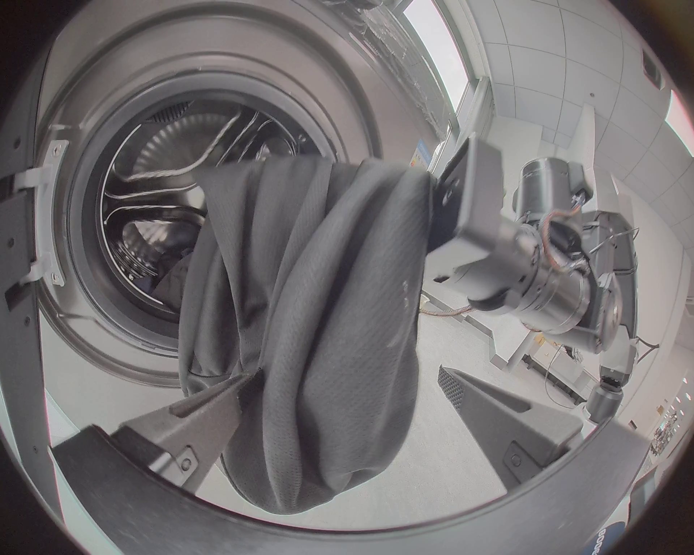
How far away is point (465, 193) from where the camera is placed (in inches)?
1.96

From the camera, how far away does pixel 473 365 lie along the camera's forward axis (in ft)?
3.789

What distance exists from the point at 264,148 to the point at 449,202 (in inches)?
19.03

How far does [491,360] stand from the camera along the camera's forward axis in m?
1.328

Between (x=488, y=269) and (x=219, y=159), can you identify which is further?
(x=219, y=159)

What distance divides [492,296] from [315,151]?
8.52 inches

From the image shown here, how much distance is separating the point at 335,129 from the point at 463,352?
167.4cm

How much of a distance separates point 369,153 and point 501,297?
0.231 meters

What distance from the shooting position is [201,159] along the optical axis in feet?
0.928

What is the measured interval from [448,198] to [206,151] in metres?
0.457

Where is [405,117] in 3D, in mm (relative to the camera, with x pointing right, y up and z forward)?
(87, 234, 217)

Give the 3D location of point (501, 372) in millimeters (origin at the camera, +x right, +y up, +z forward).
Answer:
(1339, -829, 1212)

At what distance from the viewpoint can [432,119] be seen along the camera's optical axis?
0.241 metres

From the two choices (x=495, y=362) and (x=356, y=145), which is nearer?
(x=356, y=145)

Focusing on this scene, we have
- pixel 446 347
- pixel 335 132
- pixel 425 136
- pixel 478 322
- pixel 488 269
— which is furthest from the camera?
pixel 478 322

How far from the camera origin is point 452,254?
62 mm

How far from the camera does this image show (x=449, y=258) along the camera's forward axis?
0.065 meters

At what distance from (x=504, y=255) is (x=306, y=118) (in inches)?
8.05

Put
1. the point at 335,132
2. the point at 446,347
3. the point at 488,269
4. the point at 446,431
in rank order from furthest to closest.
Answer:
the point at 446,347, the point at 446,431, the point at 335,132, the point at 488,269

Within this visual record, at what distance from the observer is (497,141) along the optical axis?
1603mm

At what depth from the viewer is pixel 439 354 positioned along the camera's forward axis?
113.0cm

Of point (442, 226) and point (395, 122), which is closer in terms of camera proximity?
point (442, 226)

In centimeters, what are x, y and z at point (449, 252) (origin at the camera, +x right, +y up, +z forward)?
(3.6, 0.9, 6.0)
